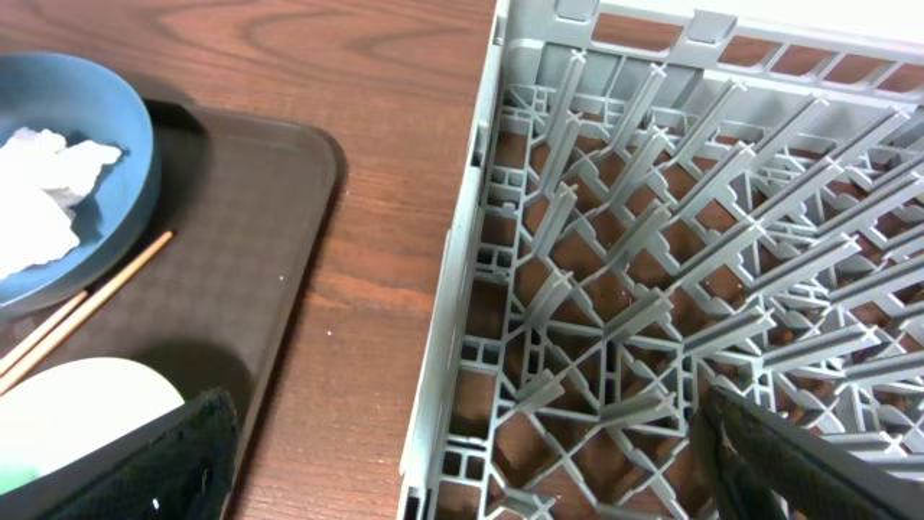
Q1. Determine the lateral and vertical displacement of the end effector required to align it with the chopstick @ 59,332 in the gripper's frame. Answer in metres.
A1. Left 0.255 metres and down 0.095 metres

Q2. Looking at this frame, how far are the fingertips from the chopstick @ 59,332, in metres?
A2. Approximately 0.324 metres

